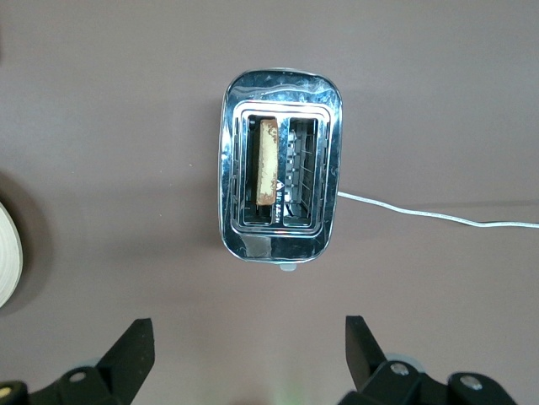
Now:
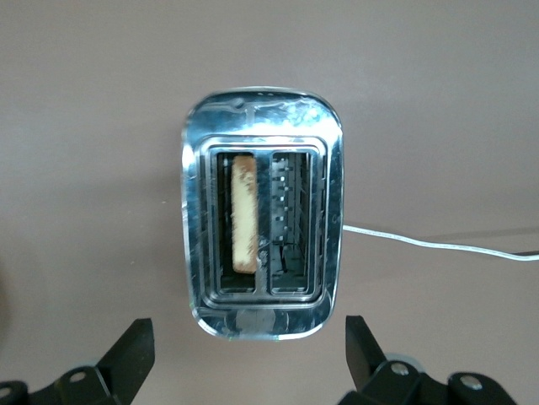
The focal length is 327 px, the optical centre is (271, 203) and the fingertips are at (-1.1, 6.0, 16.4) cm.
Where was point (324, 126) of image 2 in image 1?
[329, 100]
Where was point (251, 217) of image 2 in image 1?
[275, 159]
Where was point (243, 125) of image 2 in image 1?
[270, 95]
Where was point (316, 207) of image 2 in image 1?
[320, 160]
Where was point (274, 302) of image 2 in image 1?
[285, 232]
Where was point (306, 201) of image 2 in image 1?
[311, 158]
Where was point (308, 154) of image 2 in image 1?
[316, 121]
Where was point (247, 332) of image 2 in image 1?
[262, 257]
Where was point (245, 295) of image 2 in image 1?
[263, 227]
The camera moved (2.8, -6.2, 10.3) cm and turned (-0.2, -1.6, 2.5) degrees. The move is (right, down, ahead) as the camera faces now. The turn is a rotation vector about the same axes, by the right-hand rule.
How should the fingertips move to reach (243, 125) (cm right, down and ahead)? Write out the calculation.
Match in image 1: (270, 95)
Lens distortion: small
Corrected for the turn = (270, 95) rotated by (0.2, 1.6, -2.5) degrees = (274, 94)
Shift in x = 274 - 243 = 31 px
Pixels from centre = 274 - 271 = 3 px
Depth = (focal length × move right - pixels from centre × move ahead) / shift = (327 × 2.8 - 3 × 10.3) / 31 = (915.6 - 30.9) / 31 = 884.7 / 31 = 28.5 cm
Right of the camera = (x - centre x) × depth / focal length = (243 - 271) × 28.5 / 327 = -2.4 cm
Down from the camera = (y - centre y) × depth / focal length = (125 - 203) × 28.5 / 327 = -6.8 cm
From the fingertips = (right, down, depth) - fingertips = (-2.4, -6.8, 28.5) - (-1.1, 6.0, 16.4) = (-1.3, -12.8, 12.1) cm
Is that point where the fingertips would close? no
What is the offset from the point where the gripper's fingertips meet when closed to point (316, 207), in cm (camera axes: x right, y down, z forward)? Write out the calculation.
Match in image 1: (320, 160)
Lens distortion: small
Corrected for the turn = (320, 160) rotated by (0.2, 1.6, -2.5) degrees = (327, 156)
Shift in y = 156 - 207 = -51 px
Pixels from centre = 156 - 203 = -47 px
Depth = (focal length × move down - pixels from centre × move ahead) / shift = (327 × (-6.2) - (-47) × 10.3) / (-51) = (-2027.4 - (-484.1)) / (-51) = -1543.3 / (-51) = 30.3 cm
Right of the camera = (x - centre x) × depth / focal length = (316 - 271) × 30.3 / 327 = 4.2 cm
Down from the camera = (y - centre y) × depth / focal length = (207 - 203) × 30.3 / 327 = 0.4 cm
From the fingertips = (right, down, depth) - fingertips = (4.2, 0.4, 30.3) - (-1.1, 6.0, 16.4) = (5.3, -5.6, 13.9) cm
Is that point where the fingertips would close? no
